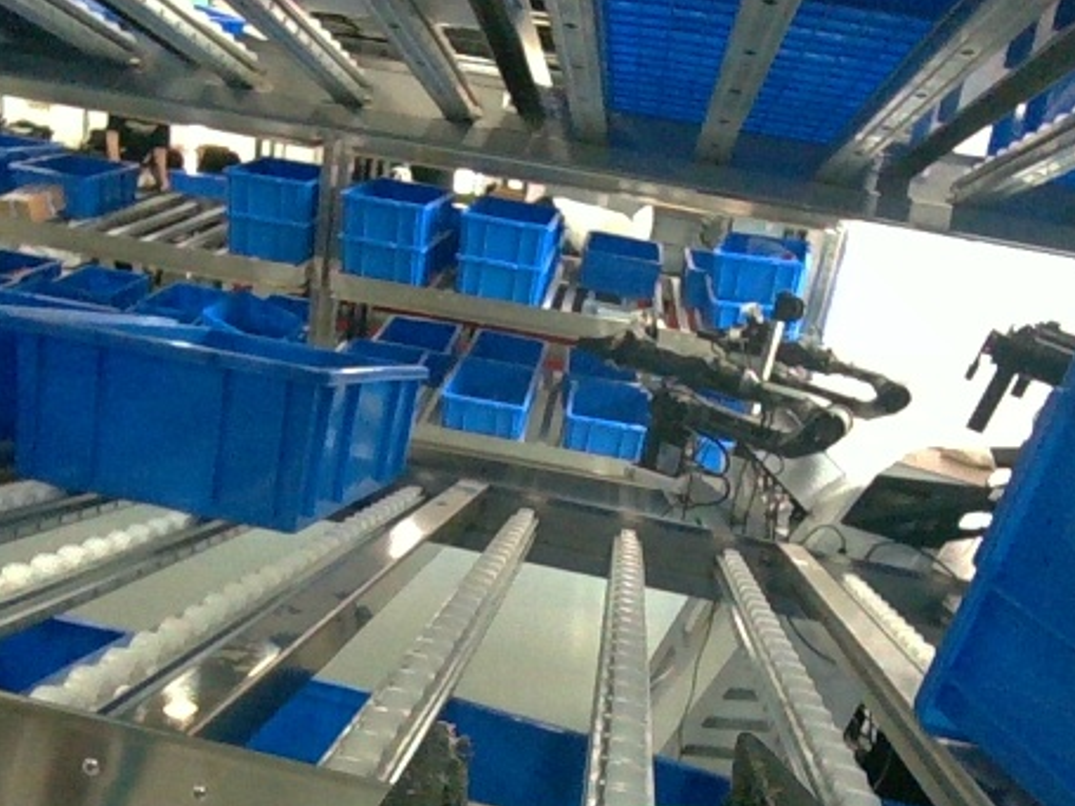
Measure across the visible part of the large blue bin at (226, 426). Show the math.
Physical span ≈ 45.3 cm
Edge pixels: (16, 391), (407, 456)
Span in pixels = √((407 − 16)² + (456 − 391)²) = 396 px
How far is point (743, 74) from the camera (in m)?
0.835
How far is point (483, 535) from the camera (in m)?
1.194
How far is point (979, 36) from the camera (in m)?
0.663
